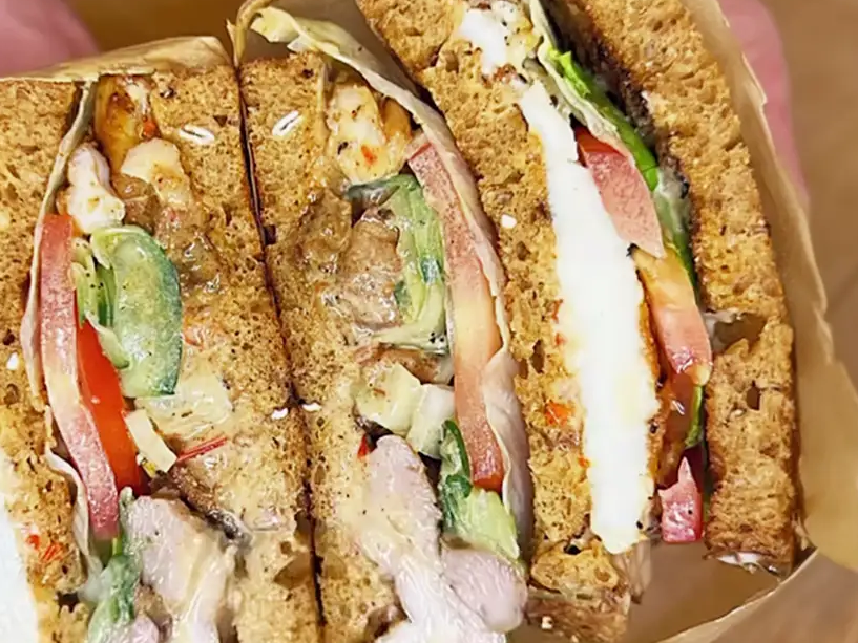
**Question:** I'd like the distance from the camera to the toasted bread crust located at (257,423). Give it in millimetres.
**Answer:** ~327 millimeters.

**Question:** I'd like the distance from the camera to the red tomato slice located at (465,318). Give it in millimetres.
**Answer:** ~315 millimeters.

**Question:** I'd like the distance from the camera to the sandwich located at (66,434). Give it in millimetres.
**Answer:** ~317 millimeters.

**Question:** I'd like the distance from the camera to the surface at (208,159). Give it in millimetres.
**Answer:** ~320 millimeters.

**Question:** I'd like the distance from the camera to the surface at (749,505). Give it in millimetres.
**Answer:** ~318 millimeters.

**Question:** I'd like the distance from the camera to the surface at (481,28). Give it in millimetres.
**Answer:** ~308 millimeters.

